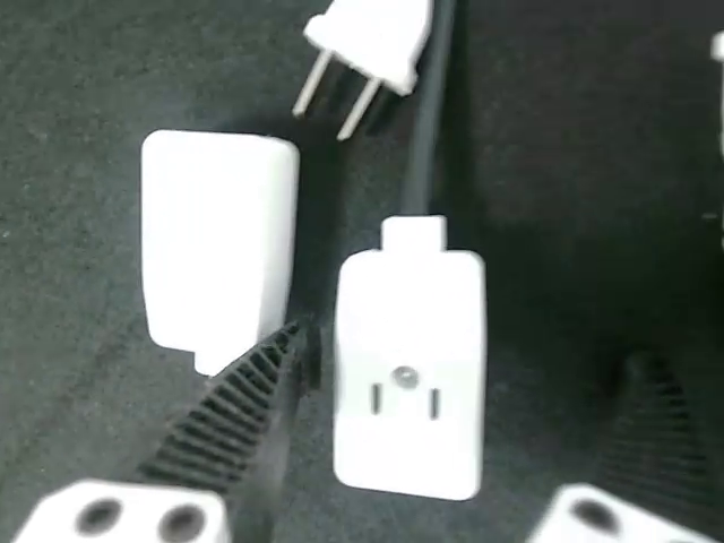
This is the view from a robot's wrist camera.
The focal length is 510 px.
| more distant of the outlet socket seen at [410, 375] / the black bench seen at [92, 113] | black bench |
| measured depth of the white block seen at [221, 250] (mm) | 131 |
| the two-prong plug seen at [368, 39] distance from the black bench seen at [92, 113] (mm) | 87 |
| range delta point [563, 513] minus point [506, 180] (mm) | -61 |
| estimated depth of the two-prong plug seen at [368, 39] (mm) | 125 |
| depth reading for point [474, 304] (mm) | 113 |
